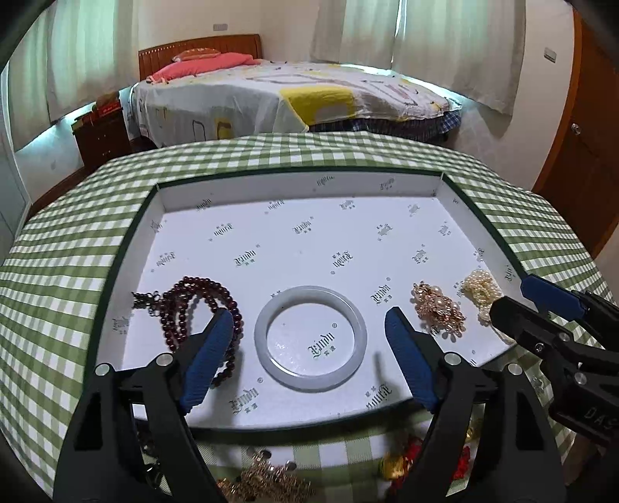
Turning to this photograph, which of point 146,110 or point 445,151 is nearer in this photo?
point 445,151

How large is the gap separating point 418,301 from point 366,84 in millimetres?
902

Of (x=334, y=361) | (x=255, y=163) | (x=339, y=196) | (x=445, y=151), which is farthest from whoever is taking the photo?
(x=445, y=151)

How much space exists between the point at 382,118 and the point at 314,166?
0.580m

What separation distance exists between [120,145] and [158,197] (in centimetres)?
196.0

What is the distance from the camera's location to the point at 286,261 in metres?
0.187

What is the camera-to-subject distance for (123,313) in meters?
0.130

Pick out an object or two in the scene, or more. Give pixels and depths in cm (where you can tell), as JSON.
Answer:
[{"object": "bed", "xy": [294, 101], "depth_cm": 41.1}, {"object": "dark red bead necklace", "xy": [185, 301]}, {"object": "cream pearl strand", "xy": [480, 288]}, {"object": "shallow white printed tray", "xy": [310, 190], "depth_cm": 24.4}, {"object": "pale jade bangle", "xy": [310, 341]}, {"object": "gold pearl brooch", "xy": [439, 306], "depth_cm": 15.3}]

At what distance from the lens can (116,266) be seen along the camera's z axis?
13.3 cm

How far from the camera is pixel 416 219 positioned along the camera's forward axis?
237mm

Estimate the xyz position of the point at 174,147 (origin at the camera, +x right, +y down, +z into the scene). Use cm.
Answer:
(-26.6, -20.0, 38.3)

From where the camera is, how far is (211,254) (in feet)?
0.613

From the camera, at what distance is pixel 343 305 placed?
15.8 centimetres

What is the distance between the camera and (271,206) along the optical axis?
23.4 cm

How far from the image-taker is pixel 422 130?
927 mm

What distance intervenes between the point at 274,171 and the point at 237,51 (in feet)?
8.845

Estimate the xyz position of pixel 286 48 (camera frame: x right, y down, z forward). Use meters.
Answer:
(-0.249, -2.076, 1.807)
